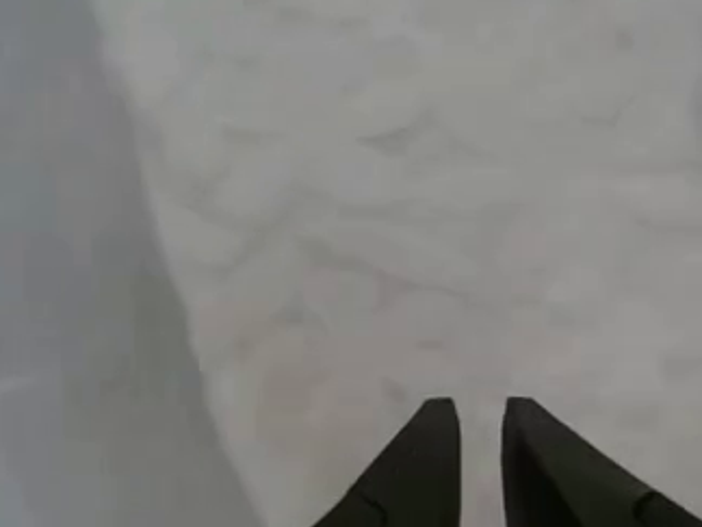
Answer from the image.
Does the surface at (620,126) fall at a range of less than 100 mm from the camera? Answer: no
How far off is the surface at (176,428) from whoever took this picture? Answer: roughly 142 mm
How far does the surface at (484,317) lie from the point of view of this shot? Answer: roughly 133 mm
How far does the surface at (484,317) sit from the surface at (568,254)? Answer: roughly 20 mm
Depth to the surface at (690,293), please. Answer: roughly 127 mm
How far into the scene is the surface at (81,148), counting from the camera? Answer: roughly 144 mm
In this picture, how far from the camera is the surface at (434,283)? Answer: roughly 134 mm
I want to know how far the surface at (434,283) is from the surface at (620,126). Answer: roughly 45 mm
